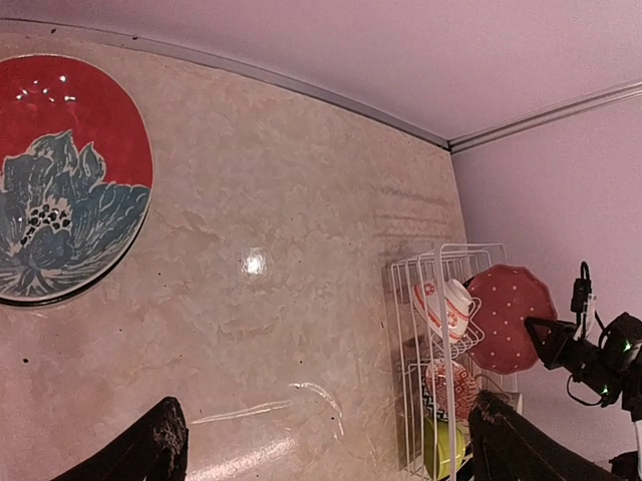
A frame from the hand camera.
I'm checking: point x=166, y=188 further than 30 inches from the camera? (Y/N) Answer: N
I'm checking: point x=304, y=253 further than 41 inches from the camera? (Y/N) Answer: N
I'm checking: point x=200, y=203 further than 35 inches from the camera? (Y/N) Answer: N
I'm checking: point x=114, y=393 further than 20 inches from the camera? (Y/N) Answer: N
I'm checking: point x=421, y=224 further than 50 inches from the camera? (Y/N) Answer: N
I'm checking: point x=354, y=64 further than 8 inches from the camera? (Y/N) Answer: Y
